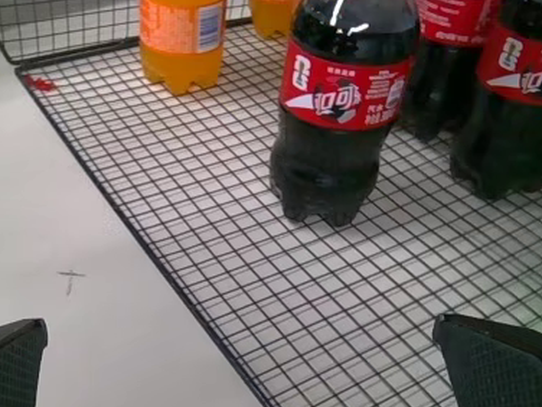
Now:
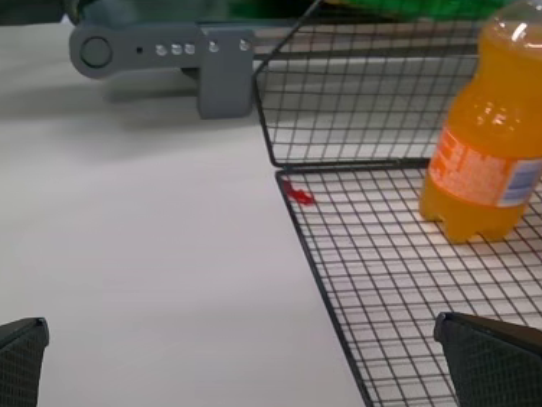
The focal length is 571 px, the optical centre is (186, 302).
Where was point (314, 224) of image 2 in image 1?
[60, 106]
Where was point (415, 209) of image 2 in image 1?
[143, 76]
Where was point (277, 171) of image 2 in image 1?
[15, 68]
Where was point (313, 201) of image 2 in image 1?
[54, 86]
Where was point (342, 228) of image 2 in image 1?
[84, 104]
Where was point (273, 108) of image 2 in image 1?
[1, 18]
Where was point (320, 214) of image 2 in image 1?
[63, 96]
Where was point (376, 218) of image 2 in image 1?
[111, 89]
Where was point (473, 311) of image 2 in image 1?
[198, 139]
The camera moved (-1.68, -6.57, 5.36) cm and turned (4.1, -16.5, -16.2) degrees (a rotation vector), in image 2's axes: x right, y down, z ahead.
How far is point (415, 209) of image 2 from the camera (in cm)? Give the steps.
Match in image 1: (143, 76)
Lens distortion: small
Corrected for the turn = (143, 76) rotated by (-4.1, 16.5, 16.2) degrees = (367, 135)
Shift in y = 135 - 209 = -74 px
Pixels from centre = 135 - 302 = -167 px
Depth = (focal length × move down - pixels from centre × move ahead) / shift = (571 × (-6.57) - (-167) × 5.36) / (-74) = (-3751.47 - (-895.12)) / (-74) = -2856.35 / (-74) = 38.6 cm
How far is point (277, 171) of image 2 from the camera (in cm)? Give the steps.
Match in image 1: (15, 68)
Lens distortion: small
Corrected for the turn = (15, 68) rotated by (-4.1, 16.5, 16.2) degrees = (246, 106)
Shift in y = 106 - 171 = -65 px
Pixels from centre = 106 - 302 = -196 px
Depth = (focal length × move down - pixels from centre × move ahead) / shift = (571 × (-6.57) - (-196) × 5.36) / (-65) = (-3751.47 - (-1050.56)) / (-65) = -2700.91 / (-65) = 41.6 cm
